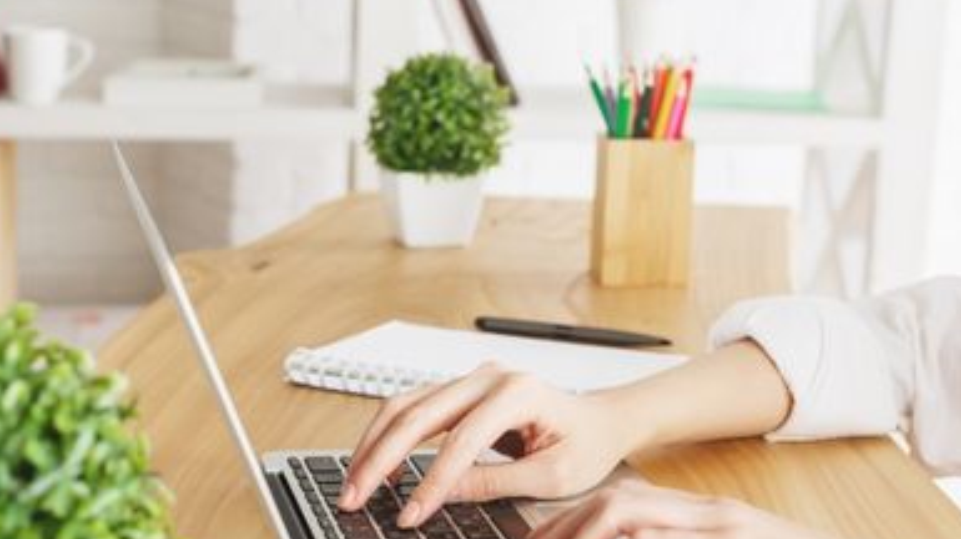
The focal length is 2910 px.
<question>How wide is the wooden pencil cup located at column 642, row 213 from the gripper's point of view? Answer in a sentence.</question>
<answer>To grasp the wooden pencil cup located at column 642, row 213, the gripper must open about 7 cm.</answer>
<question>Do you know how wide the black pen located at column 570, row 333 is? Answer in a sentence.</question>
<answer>The black pen located at column 570, row 333 is roughly 1 cm across.</answer>
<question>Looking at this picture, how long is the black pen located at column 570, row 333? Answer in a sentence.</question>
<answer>Lengthwise, the black pen located at column 570, row 333 comes in at around 12 cm.</answer>
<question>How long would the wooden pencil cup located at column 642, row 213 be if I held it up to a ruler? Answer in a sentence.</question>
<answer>The span of the wooden pencil cup located at column 642, row 213 along its longest direction is 10 cm.</answer>
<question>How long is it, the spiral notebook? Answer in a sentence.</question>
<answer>The real-world length of the spiral notebook comes to approximately 24 cm.</answer>
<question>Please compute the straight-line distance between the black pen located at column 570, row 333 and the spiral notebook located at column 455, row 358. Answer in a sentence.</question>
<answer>The spiral notebook located at column 455, row 358 lies at a distance from the black pen located at column 570, row 333 of about 10 cm.</answer>
